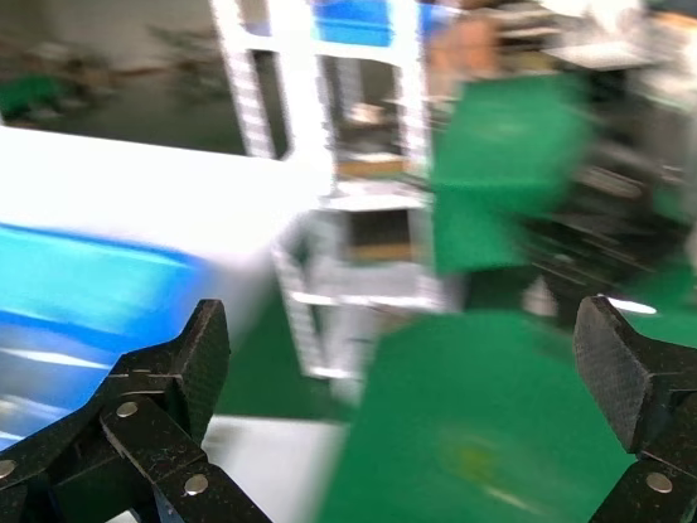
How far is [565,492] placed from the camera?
534 millimetres

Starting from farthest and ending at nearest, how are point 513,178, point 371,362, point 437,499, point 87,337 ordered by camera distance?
point 513,178 > point 371,362 > point 437,499 > point 87,337

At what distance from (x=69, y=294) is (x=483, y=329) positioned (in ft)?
1.891

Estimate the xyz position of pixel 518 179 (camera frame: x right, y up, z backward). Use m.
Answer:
(0.399, 0.191, -1.281)

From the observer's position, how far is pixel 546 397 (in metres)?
0.653

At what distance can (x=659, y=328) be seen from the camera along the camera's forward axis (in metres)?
0.732

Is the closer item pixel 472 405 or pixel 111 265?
pixel 111 265

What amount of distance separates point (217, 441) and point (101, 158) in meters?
0.443

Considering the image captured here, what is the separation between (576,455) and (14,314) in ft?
1.765

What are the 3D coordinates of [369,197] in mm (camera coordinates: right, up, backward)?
(62, 181, -1563)

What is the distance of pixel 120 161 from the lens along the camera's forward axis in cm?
64.0

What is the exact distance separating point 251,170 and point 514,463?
43.2 cm

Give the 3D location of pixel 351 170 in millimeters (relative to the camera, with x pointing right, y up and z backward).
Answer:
(9, 275, -1680)

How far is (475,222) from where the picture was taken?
4.486ft

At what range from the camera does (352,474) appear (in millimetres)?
592

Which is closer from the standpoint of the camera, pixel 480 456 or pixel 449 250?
pixel 480 456

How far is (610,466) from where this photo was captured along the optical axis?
1.812 feet

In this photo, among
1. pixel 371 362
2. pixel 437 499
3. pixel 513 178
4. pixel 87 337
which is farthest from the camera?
pixel 513 178

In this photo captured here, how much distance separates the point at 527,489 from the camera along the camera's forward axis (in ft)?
1.784

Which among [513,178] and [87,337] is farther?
[513,178]

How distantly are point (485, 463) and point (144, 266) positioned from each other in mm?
420

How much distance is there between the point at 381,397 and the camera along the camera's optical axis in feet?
2.271

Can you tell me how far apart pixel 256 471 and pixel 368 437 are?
0.724 feet
